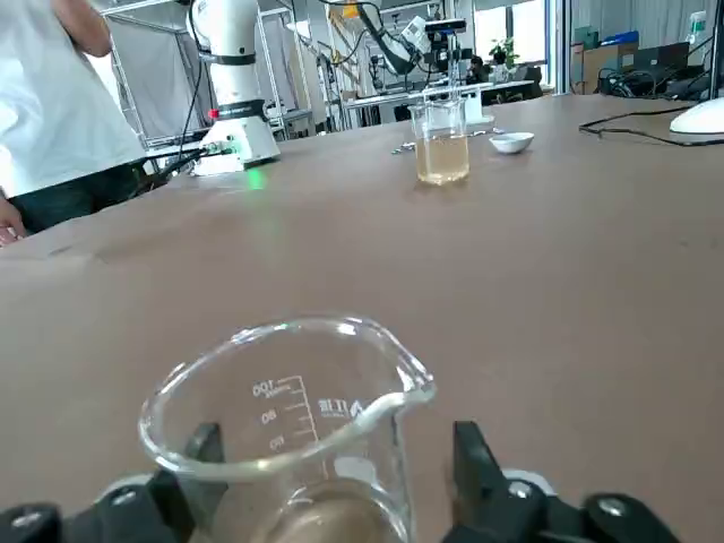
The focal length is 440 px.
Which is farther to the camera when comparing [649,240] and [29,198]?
[29,198]

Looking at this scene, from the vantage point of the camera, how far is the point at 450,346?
0.229m

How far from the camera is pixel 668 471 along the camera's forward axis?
14.3 cm

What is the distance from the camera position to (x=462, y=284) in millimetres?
295

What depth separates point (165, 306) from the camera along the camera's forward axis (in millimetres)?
340

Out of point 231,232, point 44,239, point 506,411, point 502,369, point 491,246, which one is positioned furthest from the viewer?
point 44,239

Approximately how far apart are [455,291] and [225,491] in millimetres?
196

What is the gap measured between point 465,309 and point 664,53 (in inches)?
59.58

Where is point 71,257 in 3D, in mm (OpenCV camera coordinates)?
(-357, -20, 532)

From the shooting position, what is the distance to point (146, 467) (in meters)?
0.182

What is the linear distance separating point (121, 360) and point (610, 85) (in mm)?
1497

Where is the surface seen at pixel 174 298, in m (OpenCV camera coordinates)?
(-0.153, 0.020, 0.355)

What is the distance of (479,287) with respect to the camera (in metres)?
0.285

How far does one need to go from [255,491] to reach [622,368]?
6.30 inches

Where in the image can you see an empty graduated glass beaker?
[284, 420]

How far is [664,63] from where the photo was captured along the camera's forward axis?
4.255 ft

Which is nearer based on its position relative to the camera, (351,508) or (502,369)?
(351,508)

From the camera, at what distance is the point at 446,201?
49.4cm
